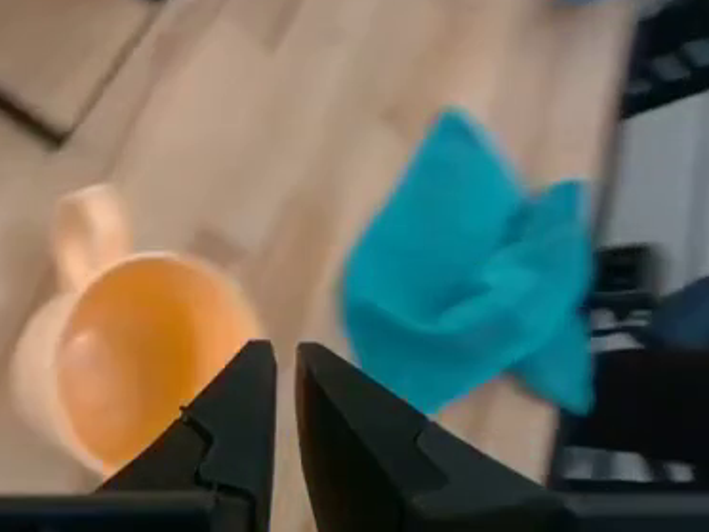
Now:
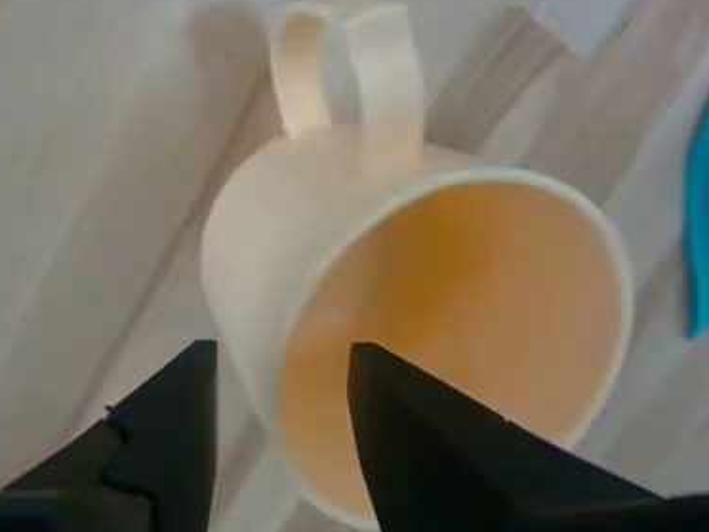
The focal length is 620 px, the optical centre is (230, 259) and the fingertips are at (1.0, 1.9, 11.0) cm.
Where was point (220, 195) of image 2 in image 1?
[24, 336]
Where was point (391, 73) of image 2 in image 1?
[107, 219]
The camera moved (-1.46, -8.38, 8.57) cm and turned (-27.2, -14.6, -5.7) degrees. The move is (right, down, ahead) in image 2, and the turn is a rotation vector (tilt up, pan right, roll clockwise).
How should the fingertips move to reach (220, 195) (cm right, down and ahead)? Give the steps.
Same point in image 1: (24, 336)
Lens distortion: small
With the camera's turn undone = (24, 336) rotated by (27.2, 14.6, 5.7) degrees = (193, 21)
Disparity in y = 21 - 195 = -174 px
Pixels from centre = 21 - 259 = -238 px
Depth = (focal length * move down - pixels from centre * move ahead) / disparity = (620 * (-8.38) - (-238) * 8.57) / (-174) = (-5195.6 - (-2039.66)) / (-174) = -3155.94 / (-174) = 18.1 cm
Right of the camera = (x - centre x) * depth / focal length = (220 - 230) * 18.1 / 620 = -0.3 cm
Down from the camera = (y - centre y) * depth / focal length = (195 - 259) * 18.1 / 620 = -1.9 cm
From the fingertips = (right, down, depth) - fingertips = (-0.3, -1.9, 18.1) - (1.0, 1.9, 11.0) = (-1.3, -3.8, 7.1) cm
Between the fingers? no
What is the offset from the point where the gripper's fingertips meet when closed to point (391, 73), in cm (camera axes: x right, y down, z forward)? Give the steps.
Same point in image 1: (107, 219)
Lens distortion: small
With the camera's turn undone = (107, 219) rotated by (27.2, 14.6, 5.7) degrees = (284, -115)
Disparity in y = -115 - 73 = -188 px
Pixels from centre = -115 - 259 = -374 px
Depth = (focal length * move down - pixels from centre * move ahead) / disparity = (620 * (-8.38) - (-374) * 8.57) / (-188) = (-5195.6 - (-3205.18)) / (-188) = -1990.42 / (-188) = 10.6 cm
Right of the camera = (x - centre x) * depth / focal length = (391 - 230) * 10.6 / 620 = 2.8 cm
Down from the camera = (y - centre y) * depth / focal length = (73 - 259) * 10.6 / 620 = -3.2 cm
From the fingertips = (right, down, depth) - fingertips = (2.8, -3.2, 10.6) - (1.0, 1.9, 11.0) = (1.8, -5.1, -0.4) cm
Between the fingers? no
